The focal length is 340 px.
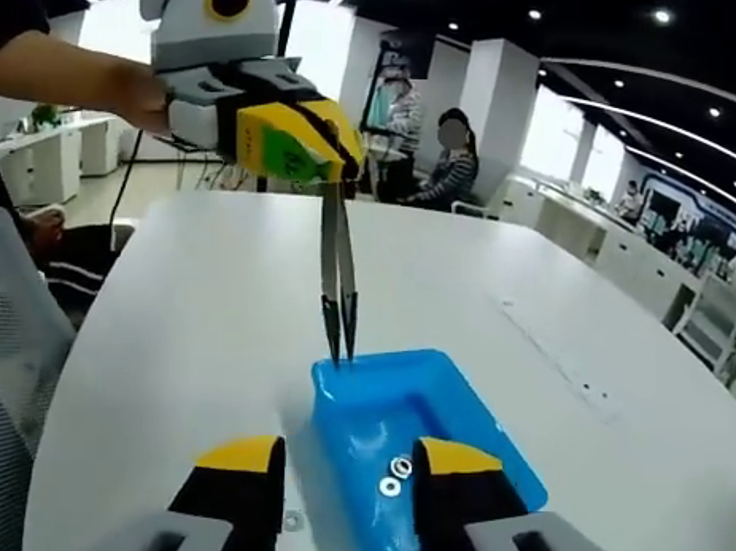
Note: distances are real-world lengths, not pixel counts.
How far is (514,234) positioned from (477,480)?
1.02m

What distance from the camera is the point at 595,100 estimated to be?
4.09 meters

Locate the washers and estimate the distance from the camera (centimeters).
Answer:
(390, 485), 21.0 centimeters

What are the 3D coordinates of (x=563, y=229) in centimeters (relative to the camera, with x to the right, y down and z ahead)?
(193.2, -47.0, 290.0)

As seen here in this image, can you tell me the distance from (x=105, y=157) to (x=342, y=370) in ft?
14.31

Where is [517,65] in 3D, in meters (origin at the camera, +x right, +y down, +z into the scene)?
(2.013, -2.801, 3.516)

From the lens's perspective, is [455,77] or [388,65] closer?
[388,65]

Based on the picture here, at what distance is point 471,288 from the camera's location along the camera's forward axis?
548mm

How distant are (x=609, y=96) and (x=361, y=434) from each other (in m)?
5.95

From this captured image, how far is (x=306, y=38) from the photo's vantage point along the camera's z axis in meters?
3.60

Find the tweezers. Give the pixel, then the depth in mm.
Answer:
(334,275), 145 mm

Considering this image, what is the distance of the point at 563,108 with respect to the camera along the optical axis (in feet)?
15.13

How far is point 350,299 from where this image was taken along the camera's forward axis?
5.88 inches

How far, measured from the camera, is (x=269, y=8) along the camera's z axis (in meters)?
0.15

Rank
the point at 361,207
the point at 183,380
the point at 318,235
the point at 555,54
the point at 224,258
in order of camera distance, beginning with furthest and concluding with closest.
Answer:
1. the point at 555,54
2. the point at 361,207
3. the point at 318,235
4. the point at 224,258
5. the point at 183,380

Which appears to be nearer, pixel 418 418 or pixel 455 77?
pixel 418 418

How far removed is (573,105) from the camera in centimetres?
463.0

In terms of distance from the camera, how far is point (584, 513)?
0.20 metres

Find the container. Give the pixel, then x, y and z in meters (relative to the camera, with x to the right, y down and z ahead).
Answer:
[452, 416], at (0.073, 0.120, 0.263)

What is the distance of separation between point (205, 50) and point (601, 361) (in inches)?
23.87
